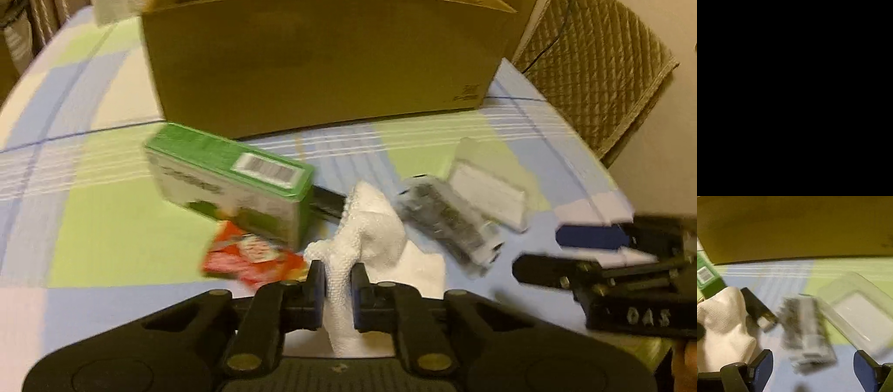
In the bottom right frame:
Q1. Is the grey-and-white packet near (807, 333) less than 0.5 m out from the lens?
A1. yep

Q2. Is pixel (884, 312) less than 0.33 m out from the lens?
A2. yep

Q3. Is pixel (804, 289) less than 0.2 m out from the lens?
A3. nope

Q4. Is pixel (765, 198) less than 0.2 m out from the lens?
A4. nope

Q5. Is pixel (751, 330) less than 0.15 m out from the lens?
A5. nope

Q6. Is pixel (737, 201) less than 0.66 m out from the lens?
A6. yep

